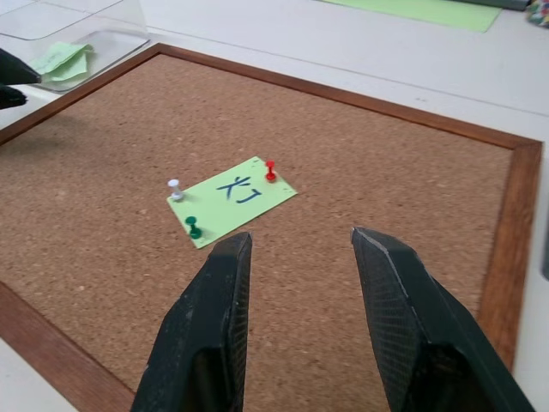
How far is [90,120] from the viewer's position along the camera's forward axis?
0.30 metres

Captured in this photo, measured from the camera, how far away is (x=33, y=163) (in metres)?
0.26

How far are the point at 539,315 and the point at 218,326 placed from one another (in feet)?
0.65

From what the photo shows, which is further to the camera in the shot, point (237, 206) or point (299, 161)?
point (299, 161)

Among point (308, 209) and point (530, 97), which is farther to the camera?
point (530, 97)

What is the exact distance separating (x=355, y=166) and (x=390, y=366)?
0.19m

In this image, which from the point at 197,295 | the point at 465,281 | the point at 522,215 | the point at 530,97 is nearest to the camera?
the point at 197,295

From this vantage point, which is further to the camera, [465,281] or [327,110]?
[327,110]

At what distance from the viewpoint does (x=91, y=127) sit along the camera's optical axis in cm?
29.1

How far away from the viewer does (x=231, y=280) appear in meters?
0.07

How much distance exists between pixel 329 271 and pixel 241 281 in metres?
0.12

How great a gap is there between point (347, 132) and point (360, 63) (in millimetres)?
149

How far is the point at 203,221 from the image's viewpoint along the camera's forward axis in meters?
0.21

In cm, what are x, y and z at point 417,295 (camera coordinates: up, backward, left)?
(-1.7, -6.4, -2.8)

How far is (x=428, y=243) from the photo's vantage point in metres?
0.20

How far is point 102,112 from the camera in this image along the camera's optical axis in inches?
12.00

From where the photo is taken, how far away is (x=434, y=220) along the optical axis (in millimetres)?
209

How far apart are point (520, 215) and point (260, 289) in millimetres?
165

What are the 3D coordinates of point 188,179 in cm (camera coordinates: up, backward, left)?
(1.9, -24.2, 5.9)

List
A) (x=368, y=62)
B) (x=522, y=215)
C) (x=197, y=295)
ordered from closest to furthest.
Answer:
(x=197, y=295) < (x=522, y=215) < (x=368, y=62)

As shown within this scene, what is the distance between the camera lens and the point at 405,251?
0.07 m

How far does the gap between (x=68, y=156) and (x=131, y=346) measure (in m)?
0.17

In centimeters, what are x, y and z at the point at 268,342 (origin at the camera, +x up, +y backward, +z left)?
(-6.6, -16.3, 0.1)
